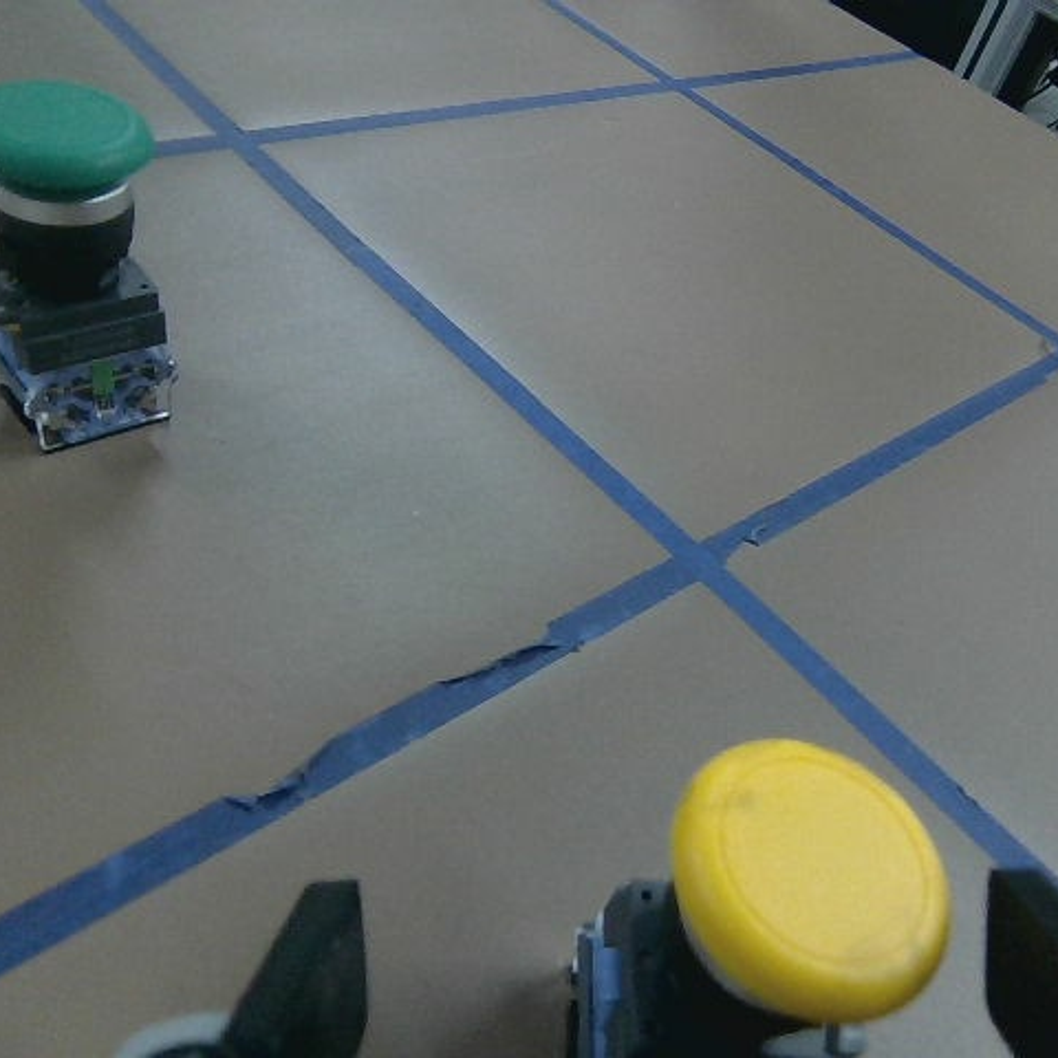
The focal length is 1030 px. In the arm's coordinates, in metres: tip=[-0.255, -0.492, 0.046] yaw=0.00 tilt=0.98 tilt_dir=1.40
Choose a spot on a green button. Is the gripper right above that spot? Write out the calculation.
Green button: pixel (65, 142)
Spot straight below the gripper: (665, 898)
Offset right in the picture ≈ -0.130 m
Offset up in the picture ≈ 0.125 m
Picture right, in the arm's axes = (cos(yaw), sin(yaw)) = (cos(0.00), sin(0.00)) = (1.000, 0.000)
Picture up, in the arm's axes = (-sin(yaw), cos(yaw)) = (0.000, 1.000)
Move = offset right * picture right + offset up * picture up = -0.130 * (1.000, 0.000) + 0.125 * (0.000, 1.000) = (-0.130, 0.125) m
Goal = tip + move = (-0.255, -0.492) + (-0.130, 0.125) = (-0.385, -0.367) m
Length of the move = sqrt((-0.130)^2 + 0.125^2) = 0.180 m
Lined up (within 0.02 m)? 0.180 >= 0.02, so no
